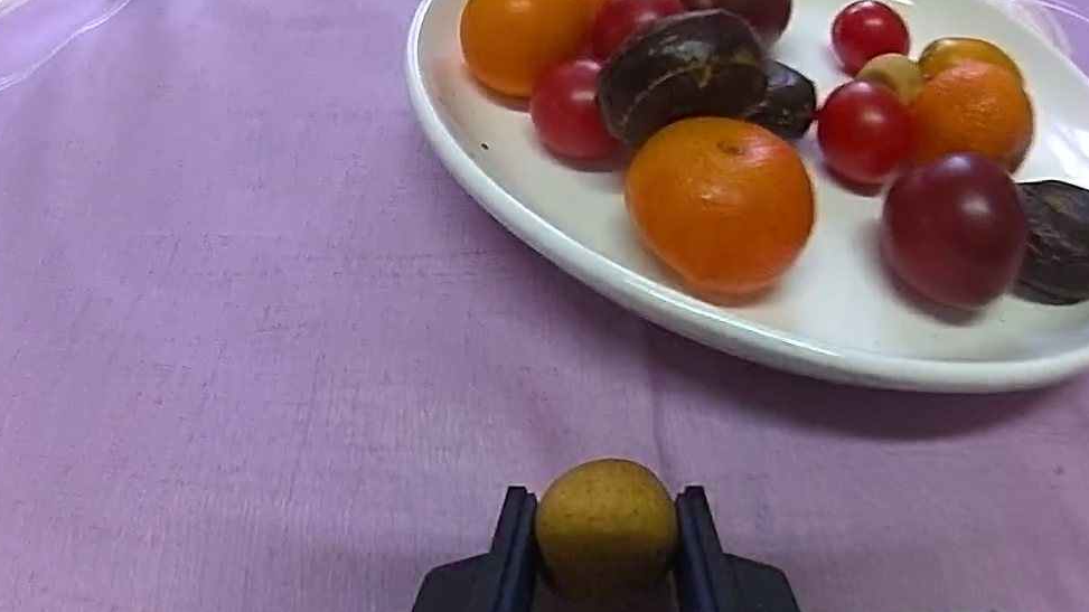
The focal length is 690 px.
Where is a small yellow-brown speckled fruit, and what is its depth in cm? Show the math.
Pixel: (606, 538)
Edge pixels: (535, 533), (676, 533)
Apparent size = 676 - 535 = 141 px
Real size: about 2.3 cm
Depth = focal length * real size / apparent size = 690 * 2.3 / 141 = 11.3 cm
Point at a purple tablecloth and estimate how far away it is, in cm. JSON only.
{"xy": [163, 274], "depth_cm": 16.3}
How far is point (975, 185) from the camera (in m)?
0.14
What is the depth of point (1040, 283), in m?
0.16
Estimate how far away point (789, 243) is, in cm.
14.7
